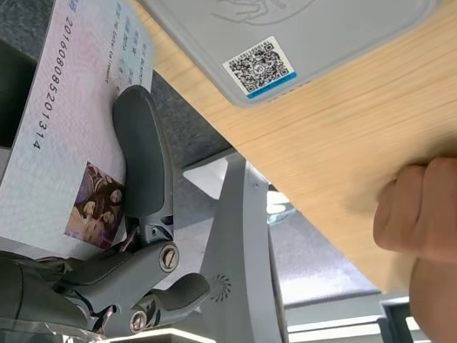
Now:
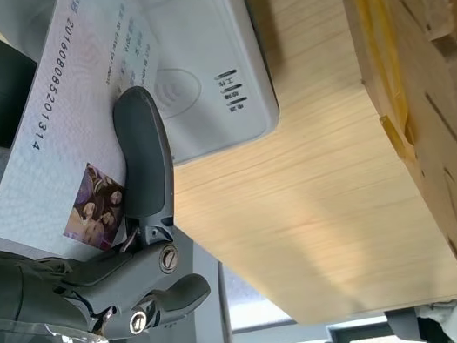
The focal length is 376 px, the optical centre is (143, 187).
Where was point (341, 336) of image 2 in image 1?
[396, 312]
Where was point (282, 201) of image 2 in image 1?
[392, 138]
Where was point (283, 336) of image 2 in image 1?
[335, 311]
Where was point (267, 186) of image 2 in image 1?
[377, 119]
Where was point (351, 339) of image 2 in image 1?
[407, 314]
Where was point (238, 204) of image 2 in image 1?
[336, 144]
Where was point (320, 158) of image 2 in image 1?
[454, 75]
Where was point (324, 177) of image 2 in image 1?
[453, 101]
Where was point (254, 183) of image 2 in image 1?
[362, 114]
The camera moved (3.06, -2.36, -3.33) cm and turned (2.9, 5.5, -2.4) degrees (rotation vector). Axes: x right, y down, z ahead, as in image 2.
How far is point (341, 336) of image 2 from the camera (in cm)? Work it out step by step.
Match in image 1: (396, 312)
Lens distortion: small
Without the rotation = (396, 312) rotated by (-2.9, -5.5, 2.4) degrees = (345, 335)
Shift in x = 345 - 341 = 4 px, too small to triangulate
Depth by eye ~ 321.8 cm
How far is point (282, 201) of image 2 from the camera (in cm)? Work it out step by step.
Match in image 1: (392, 138)
Lens distortion: small
Without the rotation = (392, 138) rotated by (-2.9, -5.5, 2.4) degrees = (343, 169)
Shift in x = 343 - 282 = 61 px
Pixels from centre = 343 - 143 = 200 px
Depth = (focal length * move right - pixels from centre * move ahead) / shift = (376 * 3.06 - 200 * (-3.33)) / 61 = (1150.56 - (-666)) / 61 = 1816.56 / 61 = 29.8 cm
